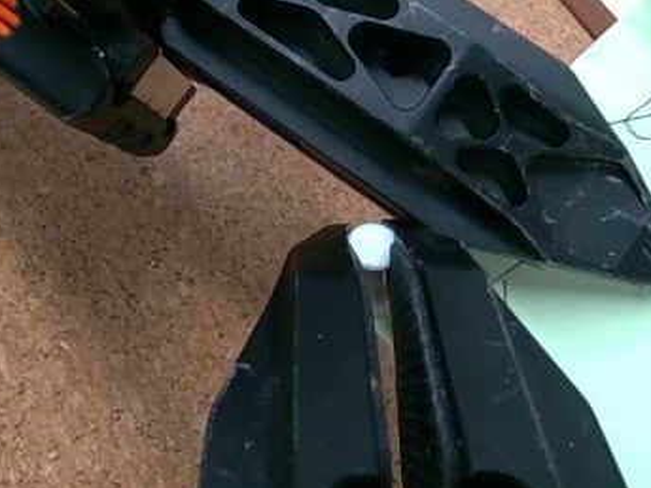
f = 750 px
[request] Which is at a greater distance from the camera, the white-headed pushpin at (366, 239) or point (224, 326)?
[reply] point (224, 326)
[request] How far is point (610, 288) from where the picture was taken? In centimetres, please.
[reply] approx. 10.9 cm
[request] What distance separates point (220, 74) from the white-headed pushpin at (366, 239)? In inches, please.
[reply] approx. 1.2 in
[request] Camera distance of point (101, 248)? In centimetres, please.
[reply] approx. 16.8 cm
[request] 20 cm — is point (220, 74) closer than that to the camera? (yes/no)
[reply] yes
